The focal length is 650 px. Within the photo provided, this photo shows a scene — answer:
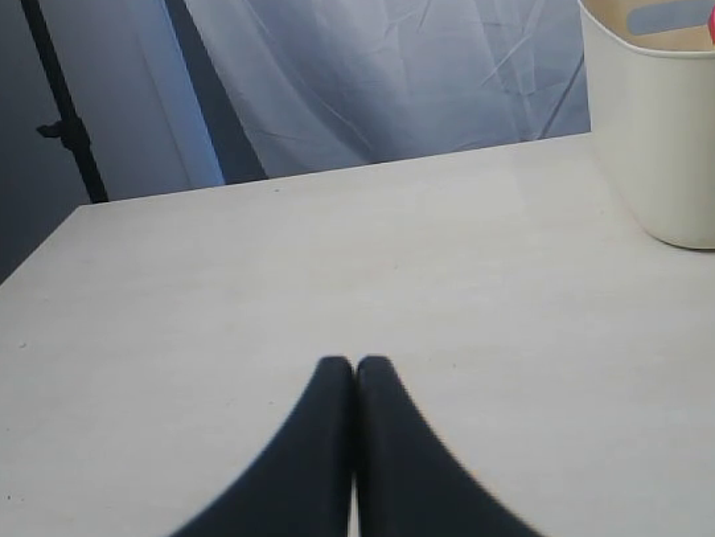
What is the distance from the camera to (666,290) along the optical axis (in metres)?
0.433

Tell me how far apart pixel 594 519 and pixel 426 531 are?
0.275m

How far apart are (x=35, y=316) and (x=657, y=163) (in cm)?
50.0

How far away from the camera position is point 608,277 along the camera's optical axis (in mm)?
455

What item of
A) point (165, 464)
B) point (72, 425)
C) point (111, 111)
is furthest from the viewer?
point (111, 111)

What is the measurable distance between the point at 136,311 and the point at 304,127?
503 millimetres

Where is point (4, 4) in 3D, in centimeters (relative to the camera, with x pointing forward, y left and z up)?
(97.7, 54.0, 40.4)

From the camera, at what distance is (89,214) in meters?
0.726

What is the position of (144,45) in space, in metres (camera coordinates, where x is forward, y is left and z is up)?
(1.002, 0.333, 0.349)

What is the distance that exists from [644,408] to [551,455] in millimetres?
59

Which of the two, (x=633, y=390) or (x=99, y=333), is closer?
(x=633, y=390)

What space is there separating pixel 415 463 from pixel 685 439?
0.990 ft

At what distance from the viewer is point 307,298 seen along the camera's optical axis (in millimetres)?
502

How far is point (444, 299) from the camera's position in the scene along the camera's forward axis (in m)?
0.467

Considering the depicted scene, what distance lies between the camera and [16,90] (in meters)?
1.062

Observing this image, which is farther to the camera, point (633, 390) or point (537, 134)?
point (537, 134)

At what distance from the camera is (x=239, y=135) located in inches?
39.15

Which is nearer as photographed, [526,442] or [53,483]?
[526,442]

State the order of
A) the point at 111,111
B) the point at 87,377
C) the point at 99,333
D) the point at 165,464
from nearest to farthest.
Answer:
the point at 165,464
the point at 87,377
the point at 99,333
the point at 111,111

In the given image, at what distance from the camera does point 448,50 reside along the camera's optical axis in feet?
2.571

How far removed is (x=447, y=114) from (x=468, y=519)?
2.639 feet

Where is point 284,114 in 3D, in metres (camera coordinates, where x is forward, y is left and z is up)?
(0.948, 0.107, 0.228)

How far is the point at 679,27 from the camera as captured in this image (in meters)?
0.617
